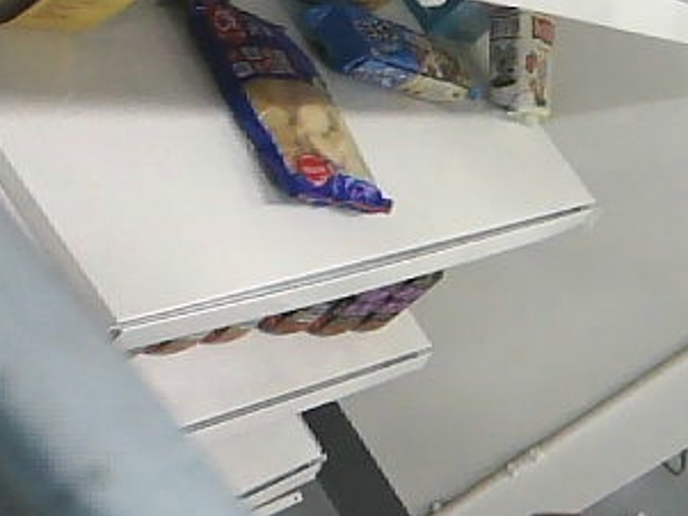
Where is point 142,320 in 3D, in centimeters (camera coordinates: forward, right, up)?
(69.6, -12.0, -3.8)

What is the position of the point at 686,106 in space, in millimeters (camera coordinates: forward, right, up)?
(1559, 484, 216)

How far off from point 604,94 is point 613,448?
549 mm

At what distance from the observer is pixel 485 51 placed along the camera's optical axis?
4.613 feet

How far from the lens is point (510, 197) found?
124.0 cm

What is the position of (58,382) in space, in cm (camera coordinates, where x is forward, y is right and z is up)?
(7.4, -1.8, -0.8)

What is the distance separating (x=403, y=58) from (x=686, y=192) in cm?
63.3

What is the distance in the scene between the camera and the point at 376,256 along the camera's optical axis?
0.94m

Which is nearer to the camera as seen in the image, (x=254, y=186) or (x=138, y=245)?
(x=138, y=245)

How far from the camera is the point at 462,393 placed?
1842 mm

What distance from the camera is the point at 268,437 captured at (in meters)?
1.62

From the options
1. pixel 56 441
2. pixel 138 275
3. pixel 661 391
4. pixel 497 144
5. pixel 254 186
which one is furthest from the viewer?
pixel 661 391

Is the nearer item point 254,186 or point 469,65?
point 254,186

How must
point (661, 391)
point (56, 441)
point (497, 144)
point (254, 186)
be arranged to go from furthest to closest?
1. point (661, 391)
2. point (497, 144)
3. point (254, 186)
4. point (56, 441)

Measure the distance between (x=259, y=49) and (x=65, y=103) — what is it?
0.22 metres

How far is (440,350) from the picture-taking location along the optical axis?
1839 millimetres

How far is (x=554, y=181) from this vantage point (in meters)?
1.38

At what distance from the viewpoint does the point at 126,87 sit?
823 millimetres

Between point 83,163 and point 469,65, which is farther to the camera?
point 469,65

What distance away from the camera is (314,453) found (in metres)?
1.68

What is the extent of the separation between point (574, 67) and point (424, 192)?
647mm

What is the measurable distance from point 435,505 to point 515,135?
800 mm

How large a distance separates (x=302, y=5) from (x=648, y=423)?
0.90m
